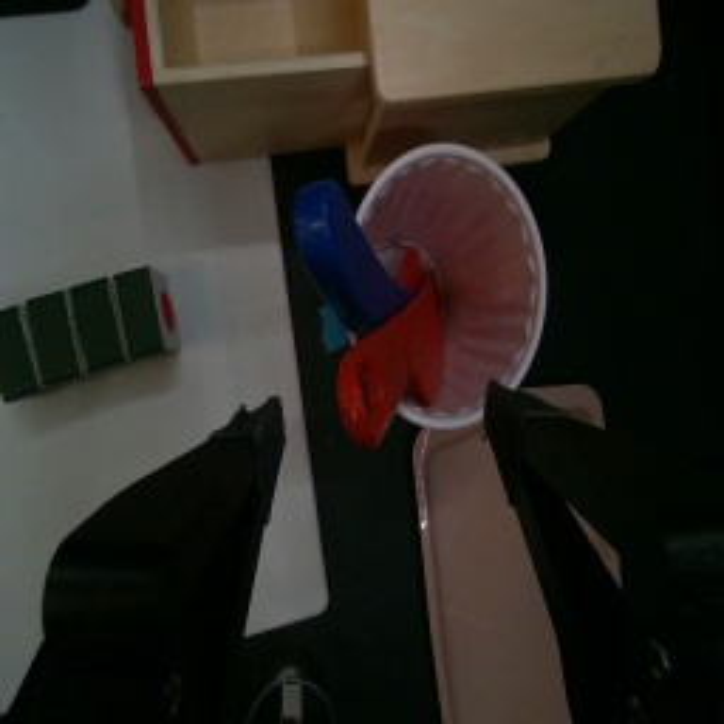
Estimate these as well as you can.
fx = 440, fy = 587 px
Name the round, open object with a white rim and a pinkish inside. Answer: It is a cup.
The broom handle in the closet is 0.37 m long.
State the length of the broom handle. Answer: The broom handle is 0.37 m long.
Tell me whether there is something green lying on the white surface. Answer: Yes, there is.
Does pixel (340, 620) or pixel (510, 380) sit farther from the camera? Answer: Pixel (340, 620).
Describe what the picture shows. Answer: A black two-fingered gripper is over a dark surface with a pale pinkish cup holding blue and red items, a wooden box, a pink tray, and a green block on a white board.
